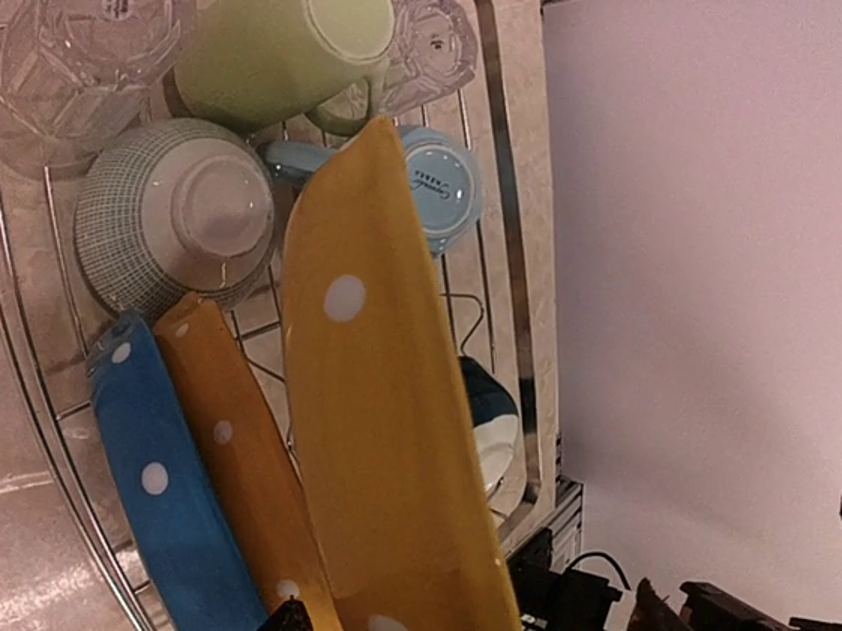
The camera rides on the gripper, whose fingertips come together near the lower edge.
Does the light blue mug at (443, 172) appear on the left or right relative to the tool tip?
left
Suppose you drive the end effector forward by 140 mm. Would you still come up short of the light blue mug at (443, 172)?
yep
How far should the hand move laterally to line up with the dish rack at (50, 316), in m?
left by 0.211
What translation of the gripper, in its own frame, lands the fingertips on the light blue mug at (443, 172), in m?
left by 0.010, then up by 0.061, then forward by 0.197
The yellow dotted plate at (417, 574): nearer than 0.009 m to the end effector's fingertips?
nope
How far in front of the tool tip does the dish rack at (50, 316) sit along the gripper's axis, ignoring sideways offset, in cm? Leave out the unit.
14.0
